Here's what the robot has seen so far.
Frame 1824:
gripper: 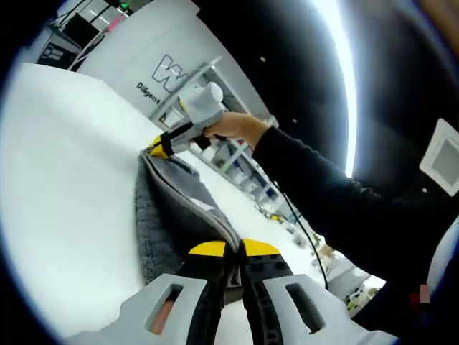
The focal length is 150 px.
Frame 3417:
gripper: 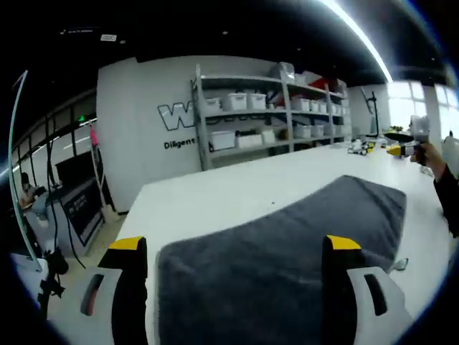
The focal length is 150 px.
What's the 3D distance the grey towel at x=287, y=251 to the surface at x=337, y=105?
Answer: 438 cm.
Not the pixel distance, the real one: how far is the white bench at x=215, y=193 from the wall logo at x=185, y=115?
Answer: 221 cm.
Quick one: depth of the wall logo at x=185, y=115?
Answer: 238 cm.
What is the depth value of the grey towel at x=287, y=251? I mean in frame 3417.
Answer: 24 cm.
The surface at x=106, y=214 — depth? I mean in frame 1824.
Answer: 10 cm.
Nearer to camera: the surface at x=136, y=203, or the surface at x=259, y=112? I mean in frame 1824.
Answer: The surface at x=136, y=203.
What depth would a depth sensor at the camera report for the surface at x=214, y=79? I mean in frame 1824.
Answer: 217 cm.
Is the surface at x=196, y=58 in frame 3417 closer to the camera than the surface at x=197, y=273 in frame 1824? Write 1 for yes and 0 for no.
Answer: 0
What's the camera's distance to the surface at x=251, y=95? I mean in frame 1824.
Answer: 318 cm.
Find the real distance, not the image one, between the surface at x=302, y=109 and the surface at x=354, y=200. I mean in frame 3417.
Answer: 286 cm.
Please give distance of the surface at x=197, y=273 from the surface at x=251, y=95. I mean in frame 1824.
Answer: 364 cm.
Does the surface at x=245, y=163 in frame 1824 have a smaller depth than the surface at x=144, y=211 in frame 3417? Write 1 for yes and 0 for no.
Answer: 0
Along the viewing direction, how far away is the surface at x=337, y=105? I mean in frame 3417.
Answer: 307 cm.
